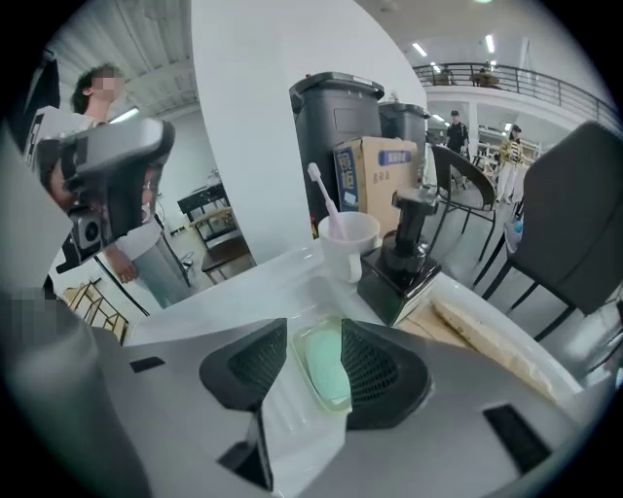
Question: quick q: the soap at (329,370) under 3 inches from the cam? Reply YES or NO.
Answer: NO

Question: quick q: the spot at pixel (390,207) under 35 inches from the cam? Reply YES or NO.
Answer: YES

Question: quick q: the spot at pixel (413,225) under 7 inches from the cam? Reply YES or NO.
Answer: YES

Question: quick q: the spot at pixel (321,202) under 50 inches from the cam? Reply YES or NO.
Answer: YES

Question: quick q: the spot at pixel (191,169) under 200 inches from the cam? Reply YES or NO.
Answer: YES

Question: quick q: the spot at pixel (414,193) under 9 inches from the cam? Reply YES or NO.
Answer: YES

